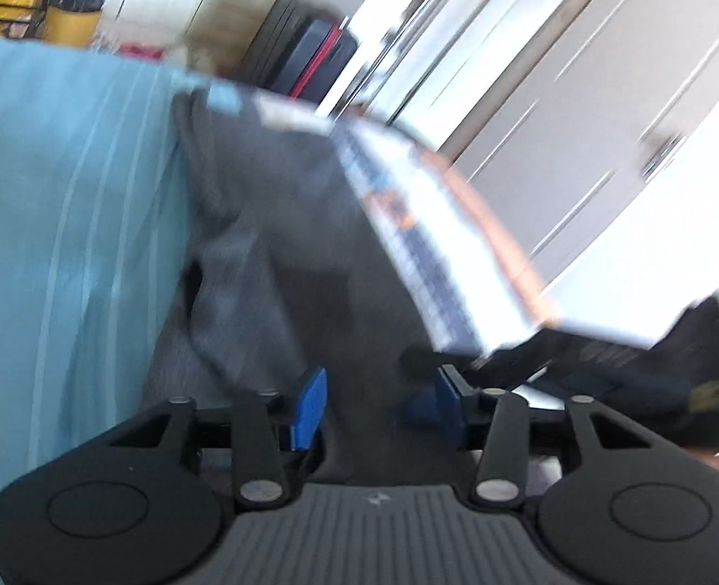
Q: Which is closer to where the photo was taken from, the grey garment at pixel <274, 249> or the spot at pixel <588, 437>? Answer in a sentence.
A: Of the grey garment at pixel <274, 249> and the spot at pixel <588, 437>, the one in front from the camera's view is the spot at pixel <588, 437>.
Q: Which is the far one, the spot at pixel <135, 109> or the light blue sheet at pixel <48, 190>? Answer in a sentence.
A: For the spot at pixel <135, 109> versus the light blue sheet at pixel <48, 190>, the deeper object is the spot at pixel <135, 109>.
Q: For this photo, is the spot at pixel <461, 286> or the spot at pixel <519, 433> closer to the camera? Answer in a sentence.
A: Comparing the spot at pixel <461, 286> and the spot at pixel <519, 433>, the smaller distance from the camera belongs to the spot at pixel <519, 433>.
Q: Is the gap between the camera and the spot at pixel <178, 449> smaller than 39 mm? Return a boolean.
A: False
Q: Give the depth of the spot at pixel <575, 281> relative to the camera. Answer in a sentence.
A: Seen from the camera, the spot at pixel <575, 281> lies at a depth of 1493 mm.
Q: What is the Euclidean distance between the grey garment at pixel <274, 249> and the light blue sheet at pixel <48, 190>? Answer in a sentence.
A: Measured in 3D, the distance from the grey garment at pixel <274, 249> to the light blue sheet at pixel <48, 190> is 177 mm.
